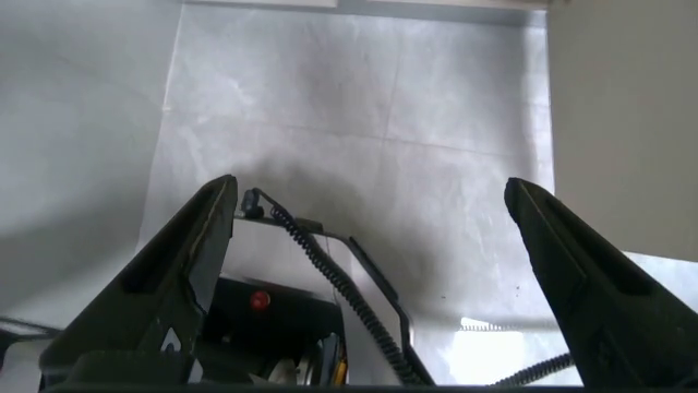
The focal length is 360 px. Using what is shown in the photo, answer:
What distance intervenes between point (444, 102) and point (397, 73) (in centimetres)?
12.0

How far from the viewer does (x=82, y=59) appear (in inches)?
25.87

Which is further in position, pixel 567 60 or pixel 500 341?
pixel 500 341

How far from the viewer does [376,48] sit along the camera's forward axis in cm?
79.0

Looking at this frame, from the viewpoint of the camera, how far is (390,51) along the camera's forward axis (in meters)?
0.78

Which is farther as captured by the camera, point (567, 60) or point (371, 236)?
point (371, 236)

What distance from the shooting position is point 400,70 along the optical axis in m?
0.78

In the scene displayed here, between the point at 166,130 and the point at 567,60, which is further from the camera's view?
the point at 166,130

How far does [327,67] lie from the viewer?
822 mm

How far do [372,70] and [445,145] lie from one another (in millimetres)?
233

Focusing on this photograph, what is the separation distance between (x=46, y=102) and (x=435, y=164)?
2.376 ft

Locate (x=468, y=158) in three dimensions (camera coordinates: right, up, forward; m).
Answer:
(0.248, 0.078, 0.735)

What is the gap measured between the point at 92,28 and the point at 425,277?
802 millimetres

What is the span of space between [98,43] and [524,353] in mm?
1013

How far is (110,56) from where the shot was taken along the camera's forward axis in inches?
27.96

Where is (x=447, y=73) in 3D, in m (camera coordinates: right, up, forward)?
(0.210, 0.258, 0.752)

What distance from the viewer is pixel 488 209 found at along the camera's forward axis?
72.0cm

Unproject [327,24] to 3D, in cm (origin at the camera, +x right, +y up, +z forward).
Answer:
(-4.5, 38.9, 80.9)

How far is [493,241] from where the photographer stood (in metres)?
0.71

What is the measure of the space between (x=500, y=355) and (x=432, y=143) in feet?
1.47

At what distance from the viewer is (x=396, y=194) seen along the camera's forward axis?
763mm
